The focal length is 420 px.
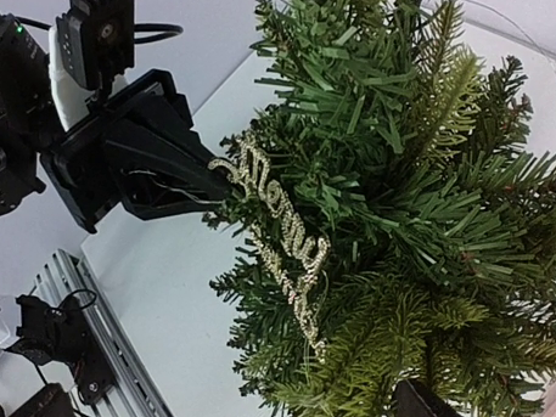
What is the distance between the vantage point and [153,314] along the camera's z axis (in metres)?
0.584

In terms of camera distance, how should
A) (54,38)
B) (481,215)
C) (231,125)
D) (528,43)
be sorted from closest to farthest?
(481,215) < (54,38) < (528,43) < (231,125)

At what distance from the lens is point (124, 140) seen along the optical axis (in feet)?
0.687

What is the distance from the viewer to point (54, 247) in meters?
0.691

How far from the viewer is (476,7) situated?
540 mm

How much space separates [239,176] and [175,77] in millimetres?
541

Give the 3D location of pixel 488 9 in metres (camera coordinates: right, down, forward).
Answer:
(0.321, -0.291, 0.524)

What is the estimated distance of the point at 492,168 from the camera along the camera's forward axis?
0.146m

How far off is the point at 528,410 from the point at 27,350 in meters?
0.585

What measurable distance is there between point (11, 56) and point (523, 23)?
2.017 feet

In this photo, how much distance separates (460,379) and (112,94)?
9.22 inches

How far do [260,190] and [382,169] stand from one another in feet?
0.158

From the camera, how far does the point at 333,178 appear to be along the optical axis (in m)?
0.143

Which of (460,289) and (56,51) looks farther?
(56,51)

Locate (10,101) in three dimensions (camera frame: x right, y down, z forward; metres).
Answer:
(-0.174, -0.070, 0.228)

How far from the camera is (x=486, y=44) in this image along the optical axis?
1.719ft

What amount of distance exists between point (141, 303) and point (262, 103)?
0.368m

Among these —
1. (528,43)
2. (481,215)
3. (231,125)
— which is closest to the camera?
(481,215)

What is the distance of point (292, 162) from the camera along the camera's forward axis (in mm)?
157

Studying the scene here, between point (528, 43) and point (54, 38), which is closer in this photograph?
point (54, 38)

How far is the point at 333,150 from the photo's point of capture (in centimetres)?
14.5

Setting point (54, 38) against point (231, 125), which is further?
point (231, 125)

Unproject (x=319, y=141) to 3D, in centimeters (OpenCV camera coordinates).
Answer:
(1.5, -2.4, 14.8)
